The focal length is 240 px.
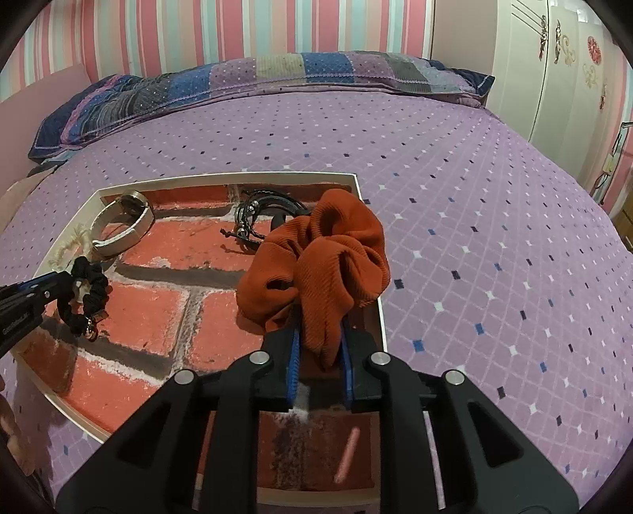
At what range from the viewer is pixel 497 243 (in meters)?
0.199

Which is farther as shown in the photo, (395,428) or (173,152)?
(173,152)

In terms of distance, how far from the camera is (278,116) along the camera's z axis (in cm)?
47.2

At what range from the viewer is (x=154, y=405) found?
1.82 inches

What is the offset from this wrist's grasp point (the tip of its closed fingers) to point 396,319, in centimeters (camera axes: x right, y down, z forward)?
(5.3, 0.9, 2.4)

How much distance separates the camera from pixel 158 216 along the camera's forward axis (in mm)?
226

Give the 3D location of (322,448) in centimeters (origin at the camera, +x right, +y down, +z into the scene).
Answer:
(0.3, 10.4, 9.8)

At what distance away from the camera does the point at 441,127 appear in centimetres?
44.5

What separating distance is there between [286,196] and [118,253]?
0.185 metres

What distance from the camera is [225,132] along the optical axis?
0.399m

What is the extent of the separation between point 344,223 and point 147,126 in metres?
0.796

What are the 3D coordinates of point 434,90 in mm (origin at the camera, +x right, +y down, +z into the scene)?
(466, -631, 721)

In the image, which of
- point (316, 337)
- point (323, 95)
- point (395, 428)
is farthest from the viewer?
point (323, 95)

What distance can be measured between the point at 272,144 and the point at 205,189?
154mm

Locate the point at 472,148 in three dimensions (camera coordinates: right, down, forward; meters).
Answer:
(0.301, -0.198, 0.371)

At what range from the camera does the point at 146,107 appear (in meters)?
0.609

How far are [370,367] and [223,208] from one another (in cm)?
21.3

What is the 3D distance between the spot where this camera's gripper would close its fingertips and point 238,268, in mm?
83

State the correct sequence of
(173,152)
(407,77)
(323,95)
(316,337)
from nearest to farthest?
(316,337) → (173,152) → (323,95) → (407,77)

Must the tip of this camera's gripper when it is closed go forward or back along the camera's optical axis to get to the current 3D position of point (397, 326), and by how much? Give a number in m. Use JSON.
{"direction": "forward", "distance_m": 0.021}

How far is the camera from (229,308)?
157 mm

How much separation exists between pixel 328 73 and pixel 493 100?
759 millimetres

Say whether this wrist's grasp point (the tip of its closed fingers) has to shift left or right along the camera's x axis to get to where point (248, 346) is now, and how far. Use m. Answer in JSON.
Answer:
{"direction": "left", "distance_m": 0.043}

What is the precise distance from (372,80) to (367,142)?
22.24 inches

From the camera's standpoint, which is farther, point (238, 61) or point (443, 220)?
point (238, 61)

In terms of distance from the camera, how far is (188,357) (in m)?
0.130

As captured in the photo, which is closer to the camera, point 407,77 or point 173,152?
point 173,152
